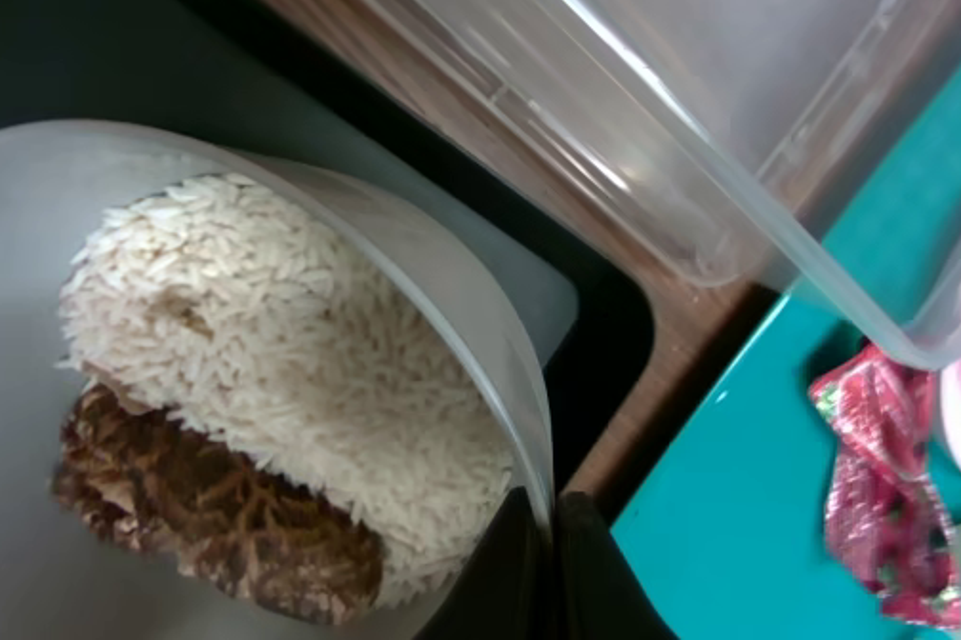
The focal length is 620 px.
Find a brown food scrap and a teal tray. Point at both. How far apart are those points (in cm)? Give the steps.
Brown food scrap: pixel (168, 494), depth ≈ 10.9 cm
Teal tray: pixel (719, 526), depth ≈ 28.6 cm
Gap across the image ≈ 16.3 cm
Depth gap = 28.6 − 10.9 = 17.7 cm
Total distance = √(gap across the image² + depth gap²) = √(16.3² + 17.7²) = 24.1 cm
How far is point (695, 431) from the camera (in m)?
0.27
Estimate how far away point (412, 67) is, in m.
0.20
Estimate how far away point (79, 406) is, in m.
0.11
